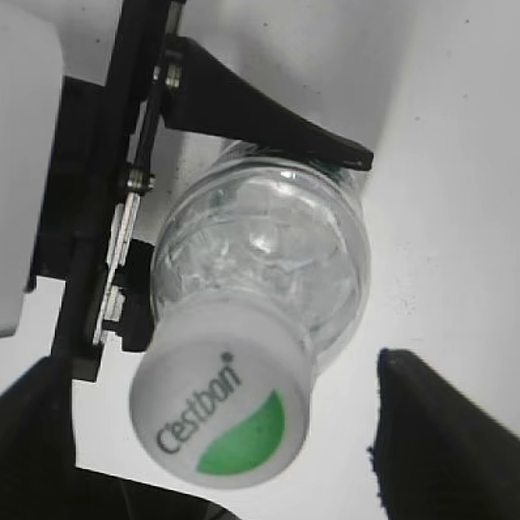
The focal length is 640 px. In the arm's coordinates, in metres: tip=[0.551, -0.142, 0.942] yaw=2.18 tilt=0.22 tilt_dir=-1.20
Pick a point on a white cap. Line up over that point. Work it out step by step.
White cap: at (221, 388)
Spot straight below the gripper: (225, 404)
Offset right in the image ≈ 0.002 m
Offset up in the image ≈ 0.011 m
Image right, in the arm's axes = (cos(yaw), sin(yaw)) = (cos(2.18), sin(2.18)) = (-0.572, 0.820)
Image up, in the arm's axes = (-sin(yaw), cos(yaw)) = (-0.820, -0.572)
Move = offset right * image right + offset up * image up = 0.002 * (-0.572, 0.820) + 0.011 * (-0.820, -0.572) = (-0.010, -0.005) m
New position = tip + move = (0.551, -0.142) + (-0.010, -0.005) = (0.541, -0.147) m
Distance to move = sqrt((-0.010)^2 + (-0.005)^2) = 0.011 m
Lined up to begin with (within 0.02 m)? 0.011 < 0.02, so yes
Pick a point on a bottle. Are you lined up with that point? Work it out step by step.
Bottle: at (259, 277)
Spot straight below the gripper: (225, 404)
Offset right in the image ≈ 0.001 m
Offset up in the image ≈ 0.010 m
Image right, in the arm's axes = (cos(yaw), sin(yaw)) = (cos(2.18), sin(2.18)) = (-0.572, 0.820)
Image up, in the arm's axes = (-sin(yaw), cos(yaw)) = (-0.820, -0.572)
Move = offset right * image right + offset up * image up = 0.001 * (-0.572, 0.820) + 0.010 * (-0.820, -0.572) = (-0.009, -0.005) m
New position = tip + move = (0.551, -0.142) + (-0.009, -0.005) = (0.542, -0.147) m
Distance to move = sqrt((-0.009)^2 + (-0.005)^2) = 0.010 m
Lined up (within 0.02 m)? 0.010 < 0.02, so yes
